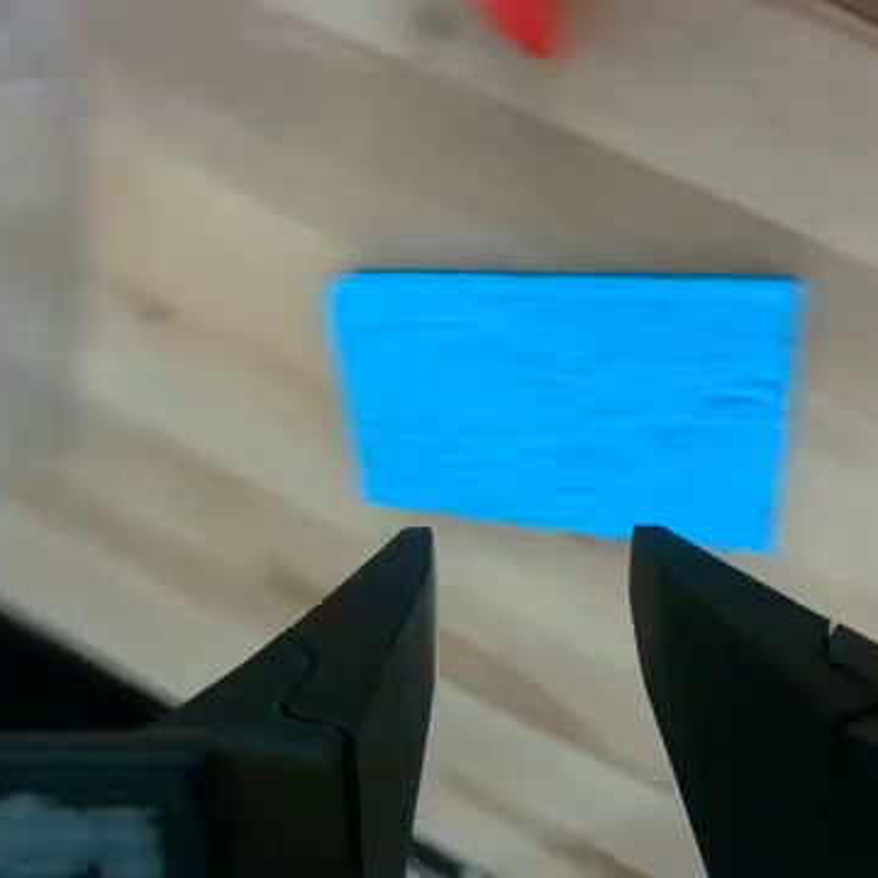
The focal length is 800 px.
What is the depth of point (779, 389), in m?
0.16
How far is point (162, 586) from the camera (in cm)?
29.9
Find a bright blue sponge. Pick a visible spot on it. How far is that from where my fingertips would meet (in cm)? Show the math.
Where the fingertips would meet: pixel (551, 569), depth ~ 10.9 cm
Bright blue sponge: pixel (567, 398), depth ~ 18.2 cm
Ahead = object depth - fingertip depth = 18.2 - 10.9 = 7.3 cm
Right of the fingertips ~ 1.1 cm
Down from the fingertips ~ -2.7 cm
Total distance = sqrt(ahead**2 + right**2 + down**2) = sqrt(7.3**2 + 1.1**2 + (-2.7)**2) = 7.9 cm
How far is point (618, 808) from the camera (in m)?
0.27
